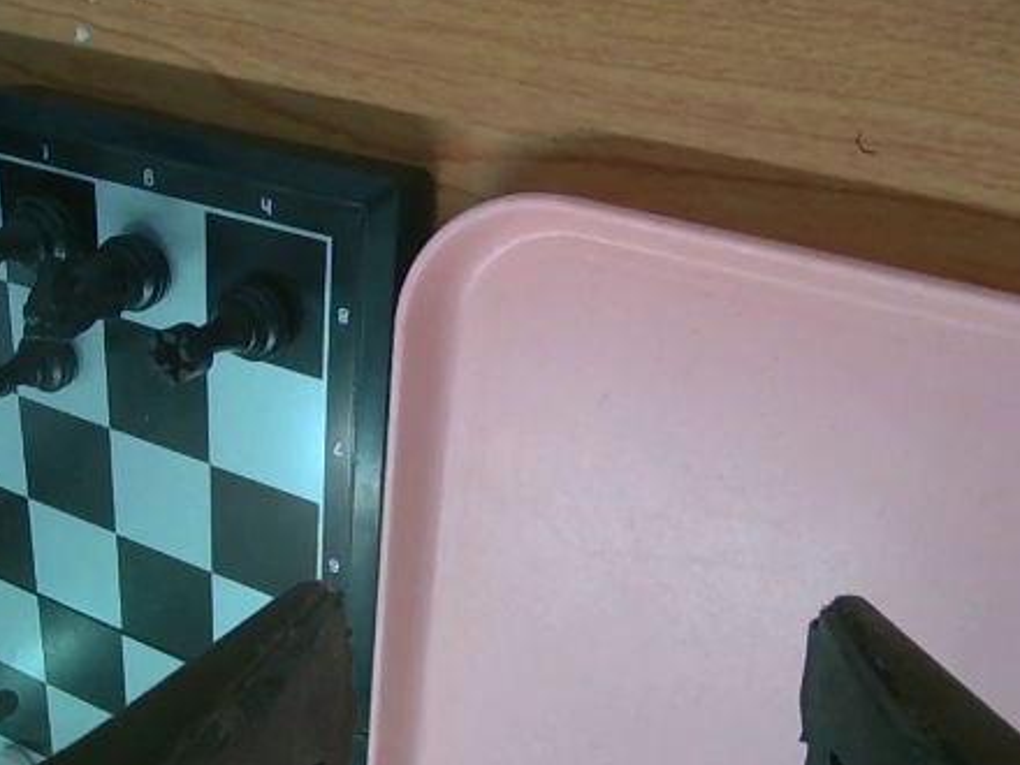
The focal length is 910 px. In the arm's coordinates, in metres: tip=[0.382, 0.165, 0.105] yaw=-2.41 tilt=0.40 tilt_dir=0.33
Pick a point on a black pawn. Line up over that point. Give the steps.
Black pawn: at (47, 365)
Where the gripper would land: (758, 369)
Offset right in the image ≈ -0.168 m
Offset up in the image ≈ -0.016 m
Image right, in the arm's axes = (cos(yaw), sin(yaw)) = (cos(-2.41), sin(-2.41)) = (-0.744, -0.668)
Image up, in the arm's axes = (-sin(yaw), cos(yaw)) = (0.668, -0.744)
Move = offset right × image right + offset up × image up = -0.168 × (-0.744, -0.668) + (-0.016) × (0.668, -0.744) = (0.114, 0.124) m
Goal = tip + move = (0.382, 0.165) + (0.114, 0.124) = (0.496, 0.289) m
Distance to move = √(0.114² + 0.124²) = 0.168 m
Lined up already (within 0.02 m)? 0.168 ≥ 0.02, so no
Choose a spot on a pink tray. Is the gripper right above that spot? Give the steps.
Pink tray: at (675, 434)
Where the gripper would land: (758, 369)
Offset right in the image ≈ -0.016 m
Offset up in the image ≈ -0.016 m
Image right, in the arm's axes = (cos(yaw), sin(yaw)) = (cos(-2.41), sin(-2.41)) = (-0.744, -0.668)
Image up, in the arm's axes = (-sin(yaw), cos(yaw)) = (0.668, -0.744)
Move = offset right × image right + offset up × image up = -0.016 × (-0.744, -0.668) + (-0.016) × (0.668, -0.744) = (0.001, 0.023) m
Goal = tip + move = (0.382, 0.165) + (0.001, 0.023) = (0.383, 0.188) m
Distance to move = √(0.001² + 0.023²) = 0.023 m
Lined up (within 0.02 m)? 0.023 ≥ 0.02, so no
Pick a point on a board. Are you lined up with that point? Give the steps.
Board: at (47, 550)
Where the gripper would land: (758, 369)
Offset right in the image ≈ -0.191 m
Offset up in the image ≈ -0.076 m
Image right, in the arm's axes = (cos(yaw), sin(yaw)) = (cos(-2.41), sin(-2.41)) = (-0.744, -0.668)
Image up, in the arm's axes = (-sin(yaw), cos(yaw)) = (0.668, -0.744)
Move = offset right × image right + offset up × image up = -0.191 × (-0.744, -0.668) + (-0.076) × (0.668, -0.744) = (0.091, 0.184) m
Goal = tip + move = (0.382, 0.165) + (0.091, 0.184) = (0.473, 0.349) m
Distance to move = √(0.091² + 0.184²) = 0.205 m
Lined up (within 0.02 m)? 0.205 ≥ 0.02, so no
